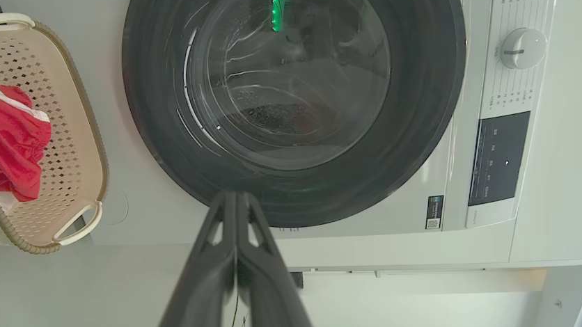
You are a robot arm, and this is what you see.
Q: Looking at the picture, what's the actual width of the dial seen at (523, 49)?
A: 6.1cm
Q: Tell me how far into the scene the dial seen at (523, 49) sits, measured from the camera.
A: 46.0cm
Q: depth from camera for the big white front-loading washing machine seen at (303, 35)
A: 48.4cm
